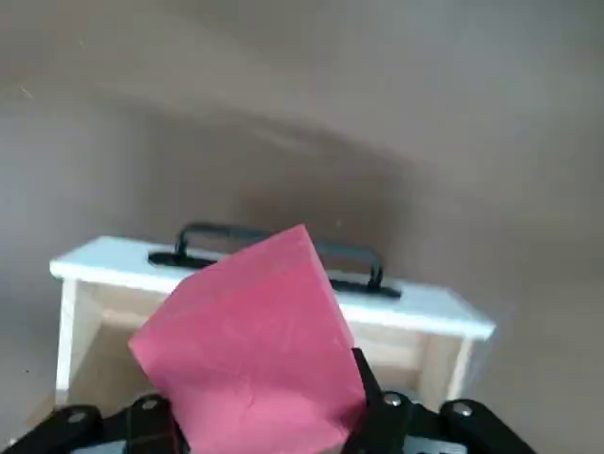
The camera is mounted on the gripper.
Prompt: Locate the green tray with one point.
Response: Green tray not found.

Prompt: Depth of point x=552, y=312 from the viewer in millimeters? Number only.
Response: 490

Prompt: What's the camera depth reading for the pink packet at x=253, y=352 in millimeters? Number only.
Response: 107

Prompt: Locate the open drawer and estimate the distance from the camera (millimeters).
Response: x=111, y=358, 321 millimetres

